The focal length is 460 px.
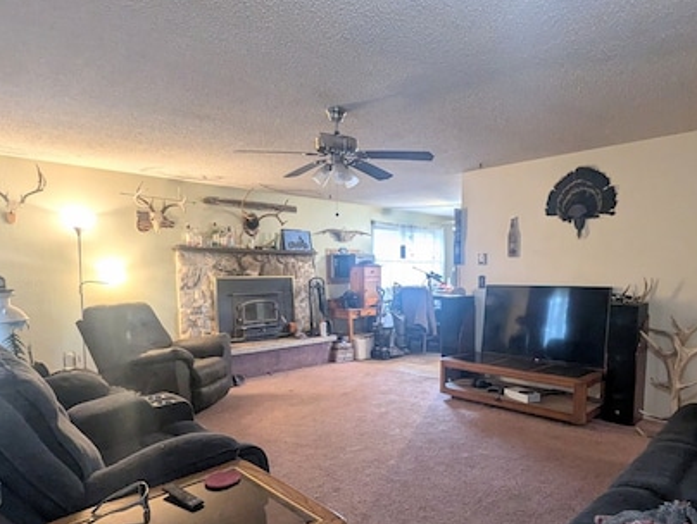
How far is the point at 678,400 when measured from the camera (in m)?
3.23

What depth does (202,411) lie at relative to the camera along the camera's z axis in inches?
160

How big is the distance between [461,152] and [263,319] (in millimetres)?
3242

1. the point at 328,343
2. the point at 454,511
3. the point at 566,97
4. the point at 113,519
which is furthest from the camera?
the point at 328,343

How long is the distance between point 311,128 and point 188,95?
0.89m

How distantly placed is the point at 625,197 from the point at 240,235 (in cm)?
432

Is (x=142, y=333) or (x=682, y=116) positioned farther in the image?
(x=142, y=333)

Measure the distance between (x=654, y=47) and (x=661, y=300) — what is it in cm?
218

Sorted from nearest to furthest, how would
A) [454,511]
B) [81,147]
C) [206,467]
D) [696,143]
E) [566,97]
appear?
1. [206,467]
2. [454,511]
3. [566,97]
4. [696,143]
5. [81,147]

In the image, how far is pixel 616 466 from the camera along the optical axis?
2675 mm

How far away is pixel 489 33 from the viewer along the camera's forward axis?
2114 mm

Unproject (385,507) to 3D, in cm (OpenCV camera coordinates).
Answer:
(20, 133, 231)

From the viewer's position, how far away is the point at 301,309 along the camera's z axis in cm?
634

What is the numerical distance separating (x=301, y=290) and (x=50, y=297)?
279 centimetres

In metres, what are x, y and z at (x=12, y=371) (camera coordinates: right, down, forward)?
(-1.17, 0.40, 1.68)

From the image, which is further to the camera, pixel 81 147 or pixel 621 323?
pixel 81 147

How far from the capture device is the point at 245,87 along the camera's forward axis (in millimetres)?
2808

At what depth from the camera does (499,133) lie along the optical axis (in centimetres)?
355

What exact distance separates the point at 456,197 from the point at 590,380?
3.52 metres

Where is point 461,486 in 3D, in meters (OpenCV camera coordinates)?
(0.67, 1.32, 2.50)

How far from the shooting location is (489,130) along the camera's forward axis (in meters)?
3.48

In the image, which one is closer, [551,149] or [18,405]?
[18,405]

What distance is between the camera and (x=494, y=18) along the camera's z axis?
1.99 m
